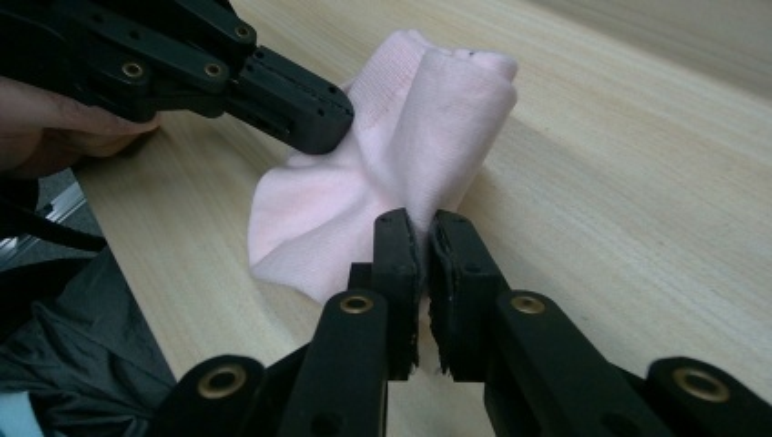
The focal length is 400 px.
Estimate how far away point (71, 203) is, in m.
1.041
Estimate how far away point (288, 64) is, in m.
0.141
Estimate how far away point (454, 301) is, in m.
0.072
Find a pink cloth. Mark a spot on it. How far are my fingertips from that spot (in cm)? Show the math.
Where the fingertips would meet: at (416, 241), depth ≈ 11.2 cm
Pink cloth: at (432, 95), depth ≈ 9.0 cm
Ahead = object depth − fingertip depth = 9.0 − 11.2 = -2.2 cm
Right of the fingertips ≈ 0.2 cm
Down from the fingertips ≈ -3.5 cm
Distance = √(ahead² + right² + down²) = √((-2.2)² + 0.2² + (-3.5)²) = 4.1 cm
